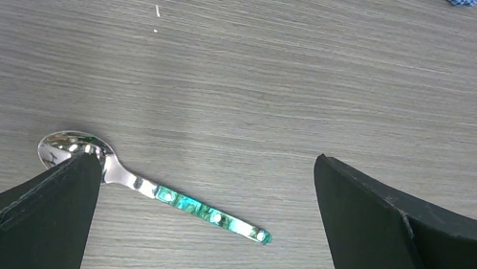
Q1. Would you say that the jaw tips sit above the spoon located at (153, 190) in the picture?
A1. Yes.

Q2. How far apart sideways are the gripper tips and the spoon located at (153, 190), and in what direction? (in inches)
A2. Best guess: 2in left.

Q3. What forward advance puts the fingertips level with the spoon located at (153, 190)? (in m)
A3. Around 0.07m to go.

